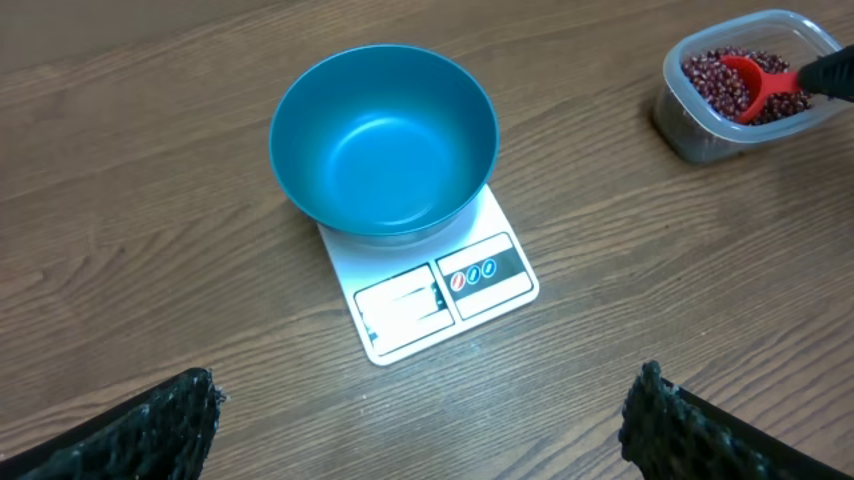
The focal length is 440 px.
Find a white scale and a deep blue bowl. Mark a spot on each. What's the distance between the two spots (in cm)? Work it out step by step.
White scale: pixel (429, 287), depth ≈ 35.6 cm
Deep blue bowl: pixel (383, 131), depth ≈ 38.6 cm
Difference in the image plane ≈ 14.2 cm
Depth difference = 38.6 - 35.6 = 3.0 cm
Total distance = √(difference in the image plane² + depth difference²) = √(14.2² + 3.0²) = 14.5 cm
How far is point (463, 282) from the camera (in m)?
0.36
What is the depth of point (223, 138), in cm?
43.6
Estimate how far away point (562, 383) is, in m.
0.35
